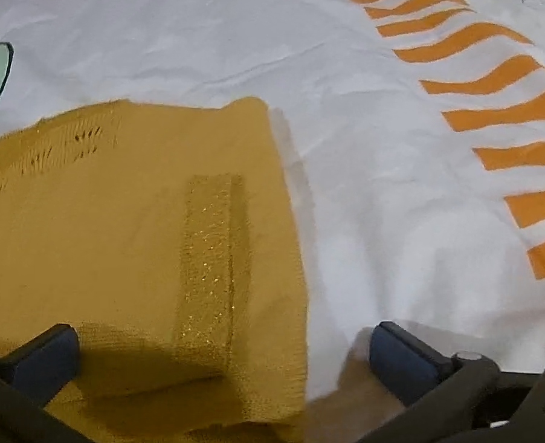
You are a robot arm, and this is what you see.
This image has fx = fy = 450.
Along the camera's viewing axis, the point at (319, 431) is 125 millimeters out.
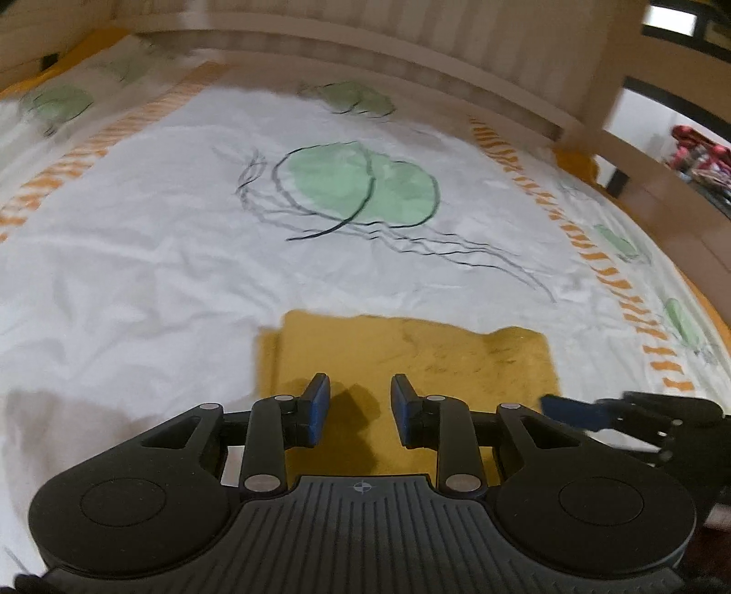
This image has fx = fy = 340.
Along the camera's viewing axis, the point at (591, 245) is 526 millimeters out.
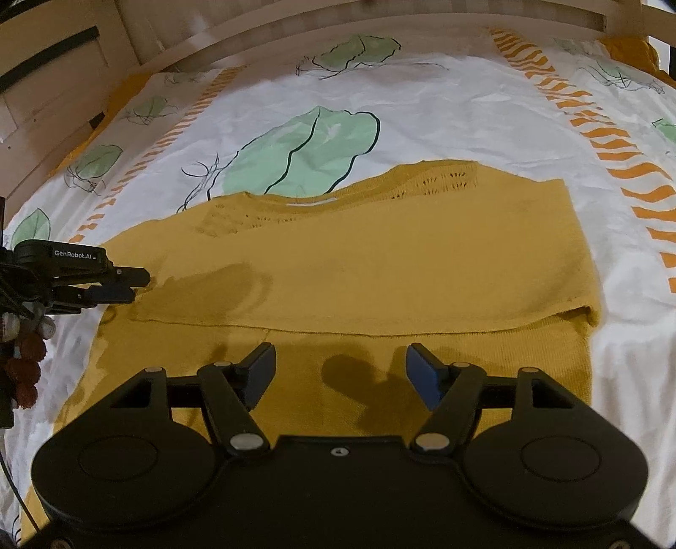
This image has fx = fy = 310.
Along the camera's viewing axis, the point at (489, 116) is 342 millimeters out.
